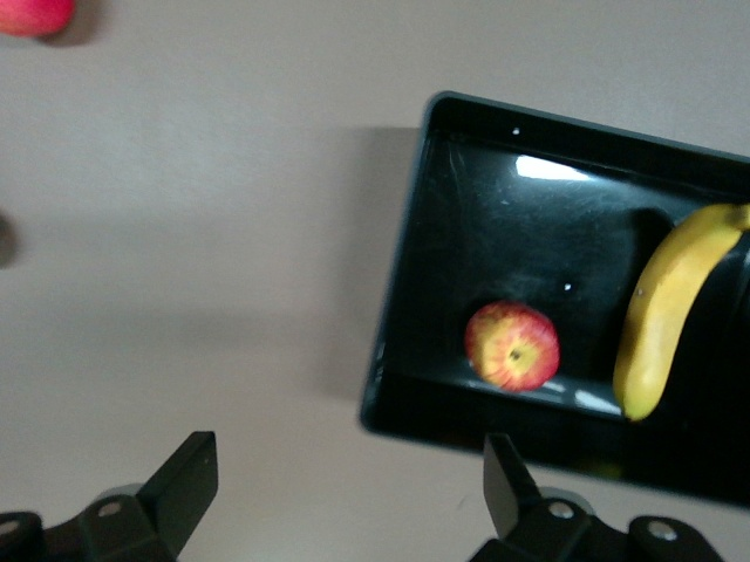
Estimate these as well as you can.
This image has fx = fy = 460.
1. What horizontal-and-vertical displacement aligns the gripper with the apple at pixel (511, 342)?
Right 11.2 cm and up 0.3 cm.
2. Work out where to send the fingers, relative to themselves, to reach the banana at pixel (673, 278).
Right 24.2 cm, up 5.2 cm and forward 19.6 cm.
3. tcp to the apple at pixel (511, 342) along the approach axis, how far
18.5 cm.
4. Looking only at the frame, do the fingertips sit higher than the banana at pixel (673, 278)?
No.
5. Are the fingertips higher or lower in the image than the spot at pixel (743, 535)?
Higher.
